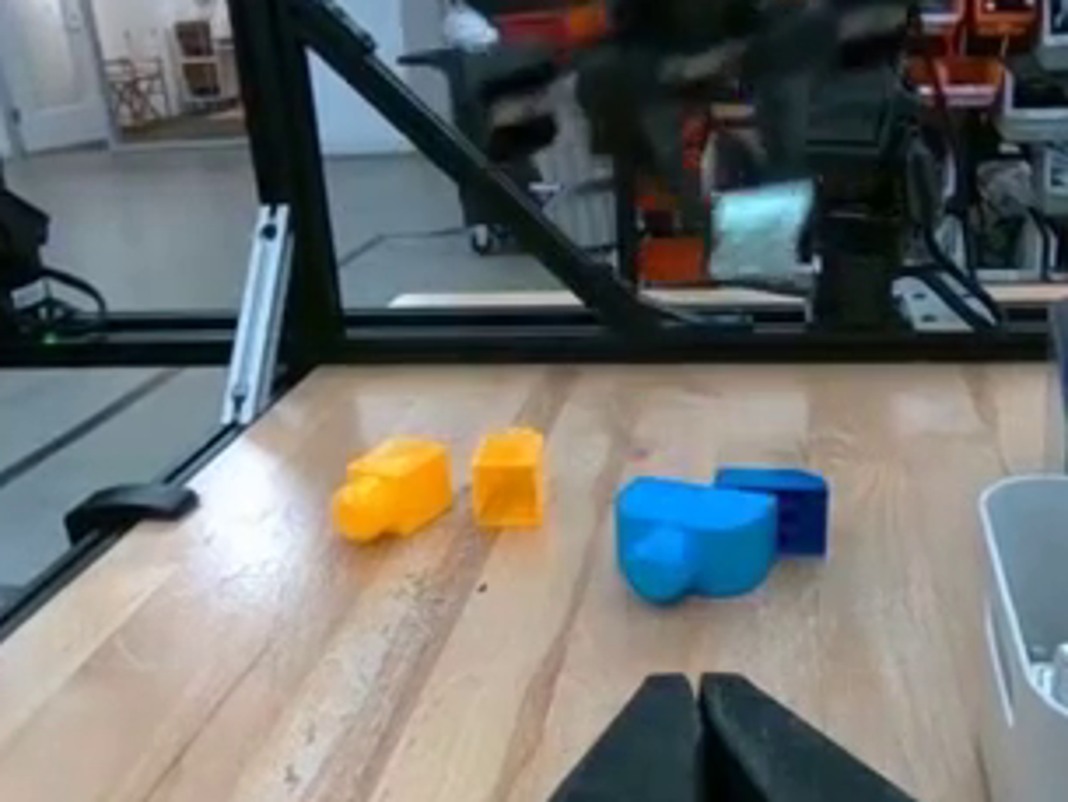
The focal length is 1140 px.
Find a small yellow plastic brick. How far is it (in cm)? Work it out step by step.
Location: (505, 471)
Edges: (507, 429), (507, 527)
Size in pixels = 527 − 429 = 98 px
Actual size ≈ 4.8 cm
Depth = focal length × actual size ÷ size in pixels = 1140 × 4.8 ÷ 98 = 55.8 cm
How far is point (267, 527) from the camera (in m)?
0.549
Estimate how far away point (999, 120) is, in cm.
218.8
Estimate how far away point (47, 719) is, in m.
0.413
